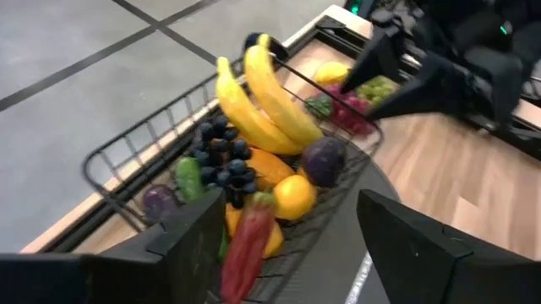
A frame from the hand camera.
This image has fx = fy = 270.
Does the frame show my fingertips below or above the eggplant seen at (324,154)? below
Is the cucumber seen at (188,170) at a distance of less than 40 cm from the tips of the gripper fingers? yes
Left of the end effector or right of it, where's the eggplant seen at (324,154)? right
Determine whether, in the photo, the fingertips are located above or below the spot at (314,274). above
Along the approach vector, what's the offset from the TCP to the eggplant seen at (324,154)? approx. 21.4 cm
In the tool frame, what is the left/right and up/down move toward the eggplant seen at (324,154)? 5.2 cm to the right; 5.8 cm down
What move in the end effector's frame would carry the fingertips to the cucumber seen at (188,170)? 11.2 cm to the left; 7.6 cm down; 20.9 cm forward
